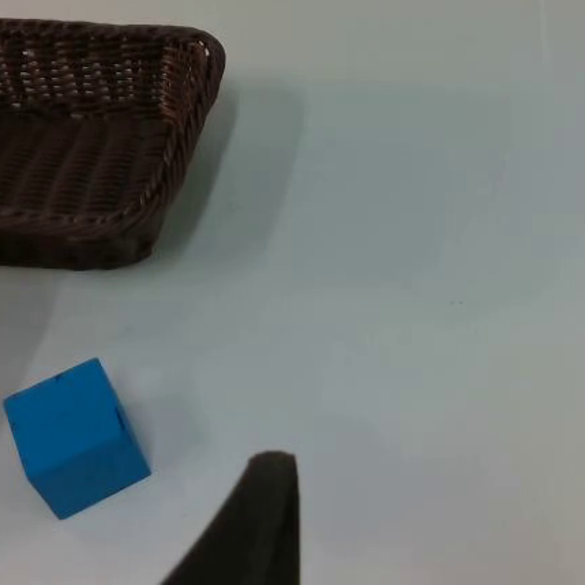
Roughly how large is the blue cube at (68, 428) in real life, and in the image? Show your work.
Physical size ≈ 6.6 cm
Endpoints: (45, 379), (101, 499)
Size in the image = √((101 - 45)² + (499 - 379)²) = 132 px
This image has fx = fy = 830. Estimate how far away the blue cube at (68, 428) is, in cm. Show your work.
Depth = focal length × physical size / size in the image = 830 × 6.6 / 132 = 41.5 cm
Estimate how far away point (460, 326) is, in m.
0.474
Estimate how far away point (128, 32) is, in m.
0.568
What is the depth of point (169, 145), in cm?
49.5
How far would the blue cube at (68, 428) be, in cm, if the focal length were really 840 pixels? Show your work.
Depth = focal length × physical size / size in the image = 840 × 6.6 / 132 = 42.0 cm
